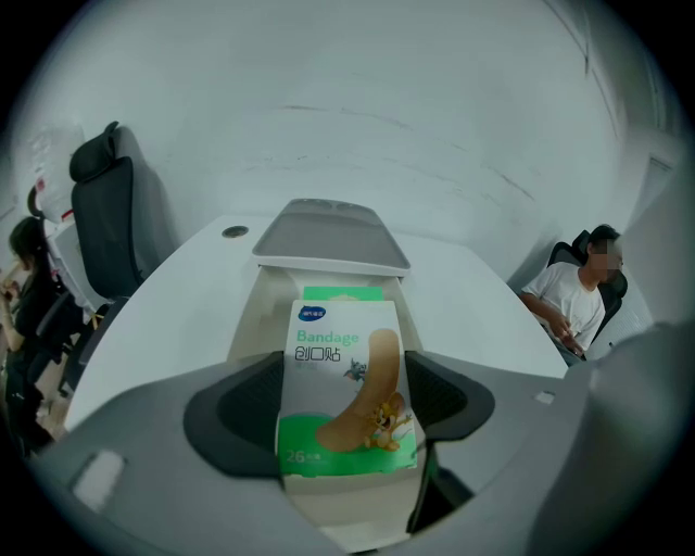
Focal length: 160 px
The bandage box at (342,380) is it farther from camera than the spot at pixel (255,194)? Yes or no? No.
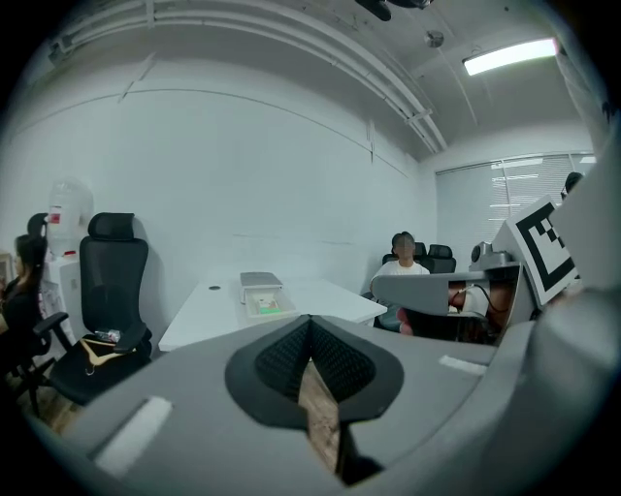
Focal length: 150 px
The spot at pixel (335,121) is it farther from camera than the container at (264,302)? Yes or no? Yes.
